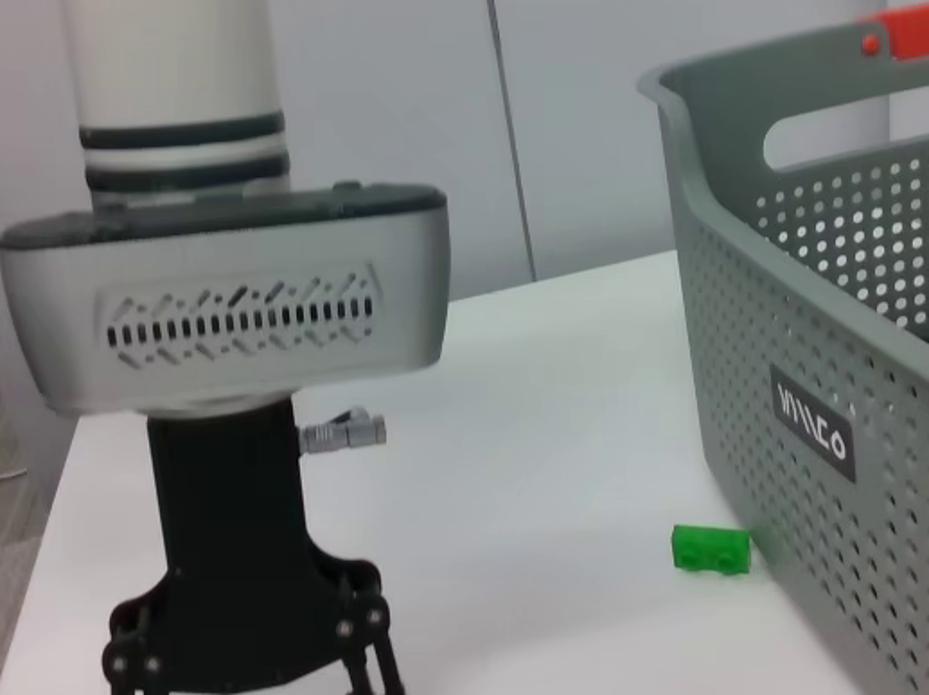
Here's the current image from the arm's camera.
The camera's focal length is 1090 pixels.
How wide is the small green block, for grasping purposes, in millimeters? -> roughly 19 mm
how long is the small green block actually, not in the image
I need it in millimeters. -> roughly 31 mm
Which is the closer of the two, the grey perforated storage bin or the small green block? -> the grey perforated storage bin
